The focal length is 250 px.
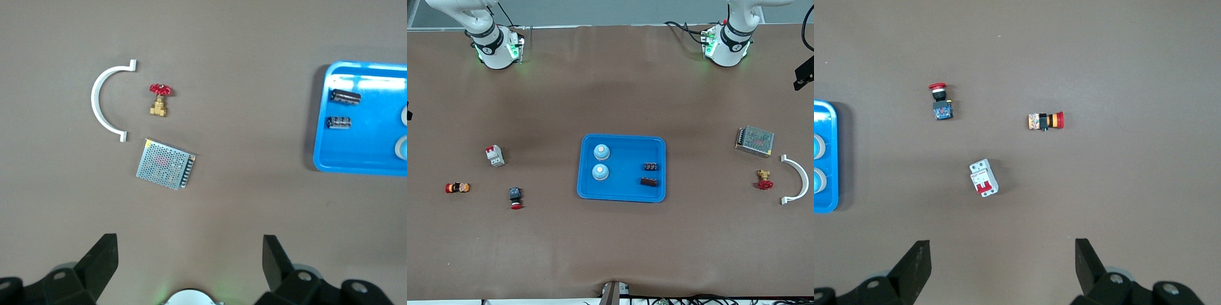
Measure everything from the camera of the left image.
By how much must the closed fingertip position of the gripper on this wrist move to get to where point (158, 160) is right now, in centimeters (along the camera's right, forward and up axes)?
(-10.6, 44.9, 4.9)

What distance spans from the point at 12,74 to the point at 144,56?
1.091 feet

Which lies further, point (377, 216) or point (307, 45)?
point (377, 216)

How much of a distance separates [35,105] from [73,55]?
0.161 metres

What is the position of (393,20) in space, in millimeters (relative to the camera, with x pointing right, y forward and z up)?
(440, 574, 316)

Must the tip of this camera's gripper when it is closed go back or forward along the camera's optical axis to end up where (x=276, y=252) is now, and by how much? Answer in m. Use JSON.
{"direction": "back", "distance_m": 0.037}

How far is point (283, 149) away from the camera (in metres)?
0.634

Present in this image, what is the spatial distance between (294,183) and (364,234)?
0.827ft

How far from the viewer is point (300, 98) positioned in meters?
0.609

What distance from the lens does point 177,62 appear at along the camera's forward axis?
0.595 m

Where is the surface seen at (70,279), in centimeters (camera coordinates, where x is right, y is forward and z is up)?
(-5.7, 10.2, -5.2)

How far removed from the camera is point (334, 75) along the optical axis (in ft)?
1.955

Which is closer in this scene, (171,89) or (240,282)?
(171,89)

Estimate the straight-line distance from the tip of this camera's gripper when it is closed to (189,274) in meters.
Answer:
0.610

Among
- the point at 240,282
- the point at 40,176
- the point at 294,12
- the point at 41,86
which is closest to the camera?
the point at 294,12

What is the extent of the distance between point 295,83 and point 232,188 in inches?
12.05

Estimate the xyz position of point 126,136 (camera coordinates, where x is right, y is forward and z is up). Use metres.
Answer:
(-0.203, 0.631, 0.047)

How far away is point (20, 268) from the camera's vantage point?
2.318 feet

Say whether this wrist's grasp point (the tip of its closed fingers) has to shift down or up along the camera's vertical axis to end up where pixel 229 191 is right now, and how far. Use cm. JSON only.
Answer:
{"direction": "down", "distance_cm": 3.3}

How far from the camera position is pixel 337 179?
25.50 inches

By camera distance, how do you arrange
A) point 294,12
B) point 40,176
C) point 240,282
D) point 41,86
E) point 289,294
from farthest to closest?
point 240,282 → point 40,176 → point 41,86 → point 294,12 → point 289,294

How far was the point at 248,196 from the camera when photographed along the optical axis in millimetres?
658

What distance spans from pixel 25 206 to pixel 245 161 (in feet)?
2.001

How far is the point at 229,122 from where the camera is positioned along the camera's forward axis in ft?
2.040

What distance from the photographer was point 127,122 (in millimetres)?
624

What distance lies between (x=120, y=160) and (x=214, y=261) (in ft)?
1.251

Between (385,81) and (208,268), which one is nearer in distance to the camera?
(385,81)
